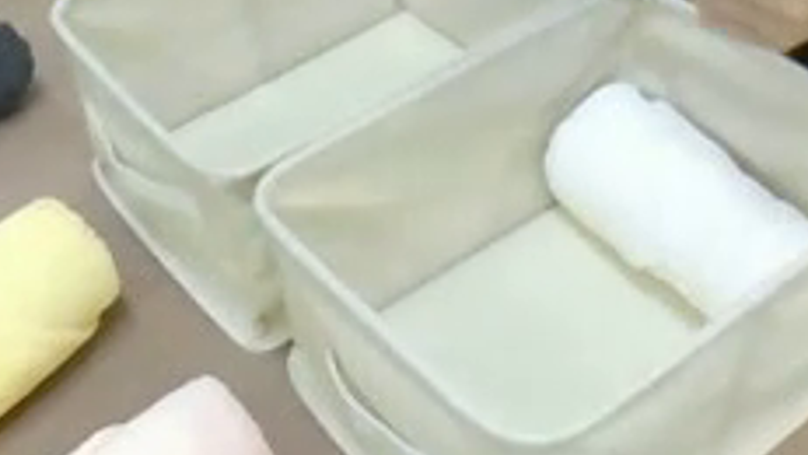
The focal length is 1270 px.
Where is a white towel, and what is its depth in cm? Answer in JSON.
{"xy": [634, 169], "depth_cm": 69.7}
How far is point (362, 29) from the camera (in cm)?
91.2
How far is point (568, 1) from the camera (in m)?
0.688
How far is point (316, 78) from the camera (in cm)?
88.4
